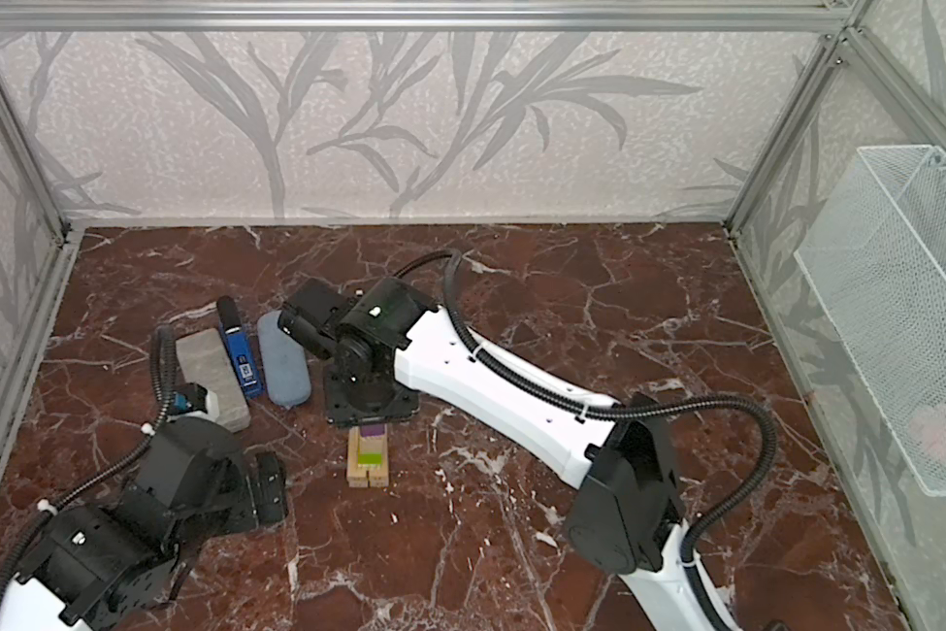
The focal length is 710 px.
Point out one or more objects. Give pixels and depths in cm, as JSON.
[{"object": "pink object in basket", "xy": [931, 424], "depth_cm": 77.1}]
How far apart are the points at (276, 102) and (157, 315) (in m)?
0.380
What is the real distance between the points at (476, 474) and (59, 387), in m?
0.606
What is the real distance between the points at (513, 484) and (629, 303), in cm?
38.0
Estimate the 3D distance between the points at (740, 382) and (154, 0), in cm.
98.8
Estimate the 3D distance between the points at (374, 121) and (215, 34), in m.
0.273
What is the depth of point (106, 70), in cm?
105.3
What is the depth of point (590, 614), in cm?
83.5
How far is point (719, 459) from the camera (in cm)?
96.2
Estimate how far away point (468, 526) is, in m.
0.902
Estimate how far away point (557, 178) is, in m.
1.225
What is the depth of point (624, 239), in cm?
122.5
